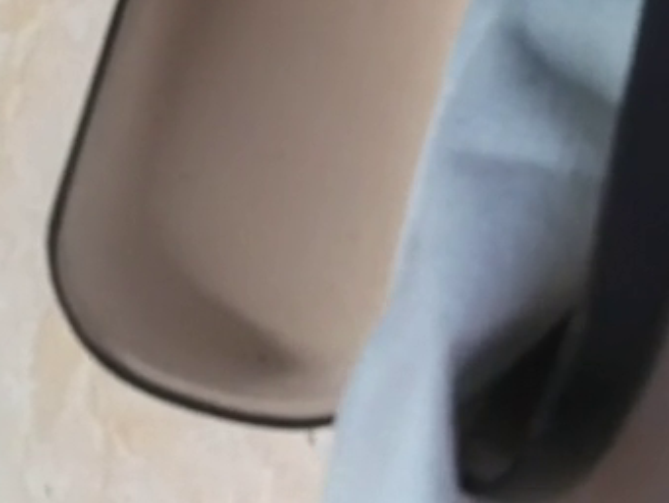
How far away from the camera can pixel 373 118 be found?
0.529ft

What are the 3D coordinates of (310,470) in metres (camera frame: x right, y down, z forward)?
(-0.004, 0.036, 0.165)

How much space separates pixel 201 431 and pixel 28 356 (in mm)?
53

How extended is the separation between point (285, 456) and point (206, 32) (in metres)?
0.073

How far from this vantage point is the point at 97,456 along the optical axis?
7.60 inches

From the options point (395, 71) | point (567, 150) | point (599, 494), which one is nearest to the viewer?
point (567, 150)

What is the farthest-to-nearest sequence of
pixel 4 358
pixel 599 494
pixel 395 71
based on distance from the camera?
pixel 4 358
pixel 395 71
pixel 599 494

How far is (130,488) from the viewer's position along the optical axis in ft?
0.612

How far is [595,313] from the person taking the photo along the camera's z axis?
8.6cm

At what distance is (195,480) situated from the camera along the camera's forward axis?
0.178m

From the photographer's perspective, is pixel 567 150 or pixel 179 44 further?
pixel 179 44

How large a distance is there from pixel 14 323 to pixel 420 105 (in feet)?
0.360

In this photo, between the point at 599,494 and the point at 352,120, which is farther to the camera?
the point at 352,120

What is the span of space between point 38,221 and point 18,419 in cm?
4.4

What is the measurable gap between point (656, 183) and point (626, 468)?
0.064 meters

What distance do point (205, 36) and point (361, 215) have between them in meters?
0.043

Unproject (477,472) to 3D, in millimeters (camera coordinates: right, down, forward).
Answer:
(14, 22, 100)

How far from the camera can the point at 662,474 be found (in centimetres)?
13.4

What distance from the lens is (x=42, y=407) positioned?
20.5 centimetres

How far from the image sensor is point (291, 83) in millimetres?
167

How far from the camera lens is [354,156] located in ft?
0.526

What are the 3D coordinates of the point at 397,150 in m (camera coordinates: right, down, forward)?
(0.010, -0.016, 0.158)
